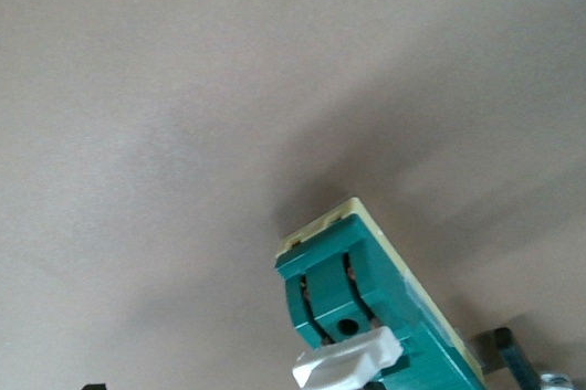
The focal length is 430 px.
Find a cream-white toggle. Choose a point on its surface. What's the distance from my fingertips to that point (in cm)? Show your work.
Where the fingertips would meet: pixel (234, 389), depth ~ 16.4 cm
Cream-white toggle: pixel (332, 370), depth ~ 15.3 cm
Forward = object depth - fingertip depth = 15.3 - 16.4 = -1.1 cm
Right of the fingertips ~ 3.6 cm
Down from the fingertips ~ -1.1 cm
Total distance = sqrt(forward**2 + right**2 + down**2) = sqrt((-1.1)**2 + 3.6**2 + (-1.1)**2) = 3.9 cm
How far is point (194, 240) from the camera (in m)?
0.221
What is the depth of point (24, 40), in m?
0.188
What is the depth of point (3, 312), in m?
0.279
